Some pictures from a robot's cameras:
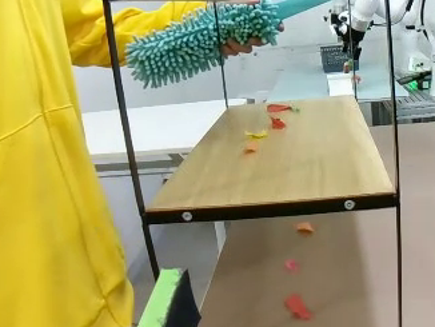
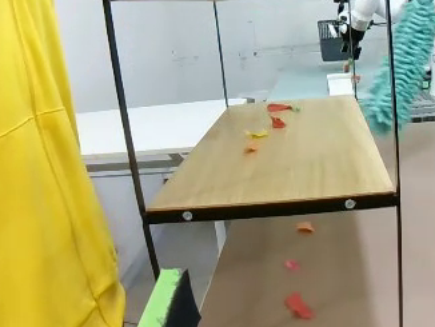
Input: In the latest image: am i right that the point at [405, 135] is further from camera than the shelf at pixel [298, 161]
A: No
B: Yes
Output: B: Yes
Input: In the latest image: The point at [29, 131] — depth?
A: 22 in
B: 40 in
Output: A: 22 in
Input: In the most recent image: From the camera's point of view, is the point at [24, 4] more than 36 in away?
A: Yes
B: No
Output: B: No
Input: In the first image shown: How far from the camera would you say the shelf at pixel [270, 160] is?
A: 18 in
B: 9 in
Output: A: 18 in
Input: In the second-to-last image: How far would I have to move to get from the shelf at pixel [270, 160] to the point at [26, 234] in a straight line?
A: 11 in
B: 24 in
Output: A: 11 in
